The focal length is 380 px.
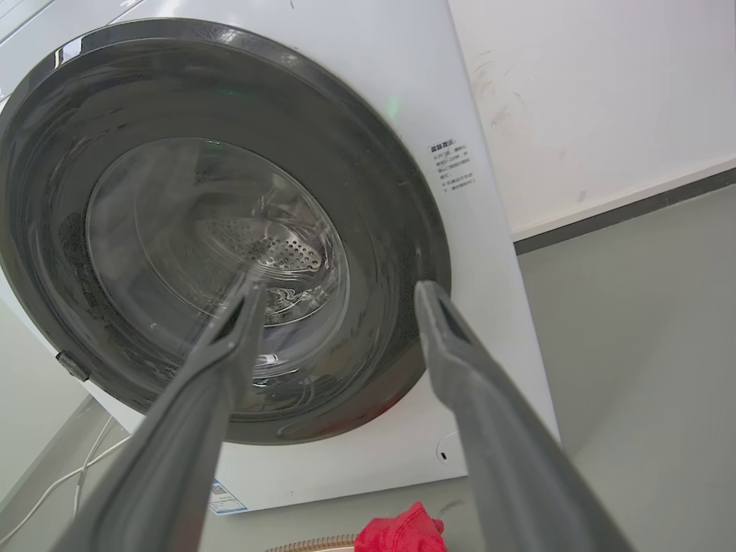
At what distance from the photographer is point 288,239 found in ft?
1.456

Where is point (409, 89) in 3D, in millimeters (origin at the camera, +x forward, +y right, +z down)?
(328, 34, -161)

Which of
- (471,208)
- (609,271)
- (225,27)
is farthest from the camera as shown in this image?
(609,271)

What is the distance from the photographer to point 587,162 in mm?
942

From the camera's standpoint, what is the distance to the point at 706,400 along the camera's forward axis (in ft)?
1.916

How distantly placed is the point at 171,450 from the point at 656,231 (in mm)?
1128

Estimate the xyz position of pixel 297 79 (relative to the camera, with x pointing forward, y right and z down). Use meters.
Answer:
(0.281, -0.053, -0.149)

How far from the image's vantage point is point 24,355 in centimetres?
110.1

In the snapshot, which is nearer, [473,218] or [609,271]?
[473,218]

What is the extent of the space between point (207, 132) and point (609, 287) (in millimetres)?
851

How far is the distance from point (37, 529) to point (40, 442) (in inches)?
12.16

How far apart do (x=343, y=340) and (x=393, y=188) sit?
0.201 meters

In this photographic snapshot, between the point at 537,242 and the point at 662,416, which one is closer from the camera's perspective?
the point at 662,416

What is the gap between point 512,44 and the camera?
2.683ft

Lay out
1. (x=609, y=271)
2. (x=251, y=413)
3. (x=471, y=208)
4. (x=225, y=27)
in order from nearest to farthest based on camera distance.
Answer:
(x=225, y=27) → (x=471, y=208) → (x=251, y=413) → (x=609, y=271)

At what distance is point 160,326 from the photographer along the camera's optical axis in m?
0.479

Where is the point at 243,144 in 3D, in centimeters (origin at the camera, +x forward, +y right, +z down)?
(33.1, -11.2, -11.9)

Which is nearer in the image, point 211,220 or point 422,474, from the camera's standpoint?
point 211,220

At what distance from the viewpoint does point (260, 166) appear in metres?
0.382

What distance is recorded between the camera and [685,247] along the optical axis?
2.802ft

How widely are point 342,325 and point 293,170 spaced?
19.0 centimetres

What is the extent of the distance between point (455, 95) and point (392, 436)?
0.454 meters

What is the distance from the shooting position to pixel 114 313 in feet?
1.475
